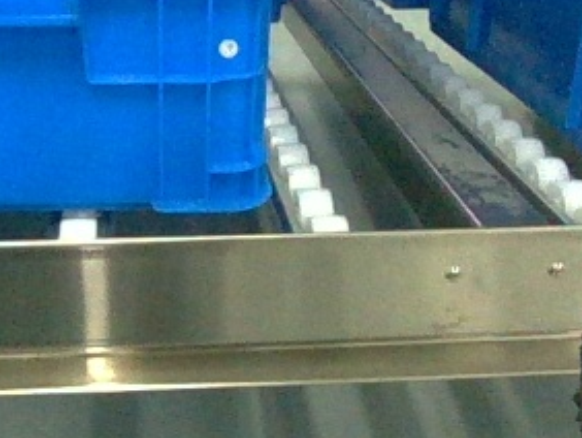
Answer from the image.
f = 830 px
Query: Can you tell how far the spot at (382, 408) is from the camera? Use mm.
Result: 851
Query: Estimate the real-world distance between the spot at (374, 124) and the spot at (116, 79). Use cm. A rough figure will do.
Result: 26
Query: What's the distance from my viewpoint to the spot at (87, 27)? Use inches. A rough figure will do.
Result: 16
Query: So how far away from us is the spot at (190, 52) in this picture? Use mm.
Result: 437
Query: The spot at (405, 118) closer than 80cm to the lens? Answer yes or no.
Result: yes
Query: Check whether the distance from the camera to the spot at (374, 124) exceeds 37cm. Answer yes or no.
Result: yes
